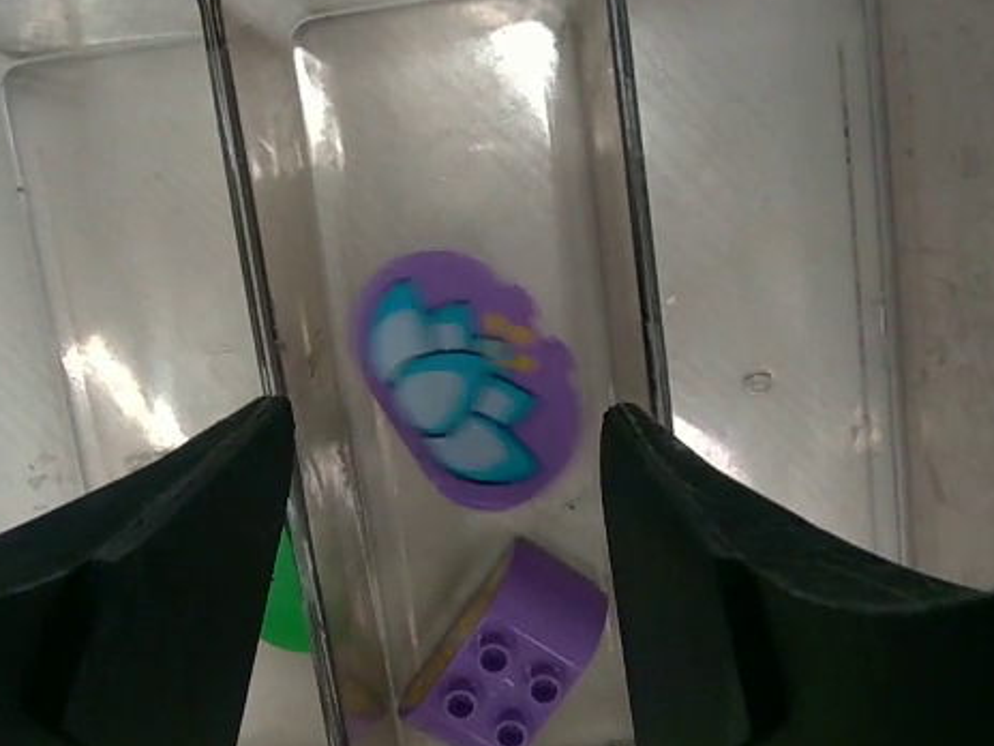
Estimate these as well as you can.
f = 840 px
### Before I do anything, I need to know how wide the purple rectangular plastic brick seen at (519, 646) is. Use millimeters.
approx. 34 millimeters

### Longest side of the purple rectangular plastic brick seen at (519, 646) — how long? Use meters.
approx. 0.057 meters

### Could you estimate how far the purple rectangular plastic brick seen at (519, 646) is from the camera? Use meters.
approx. 0.219 meters

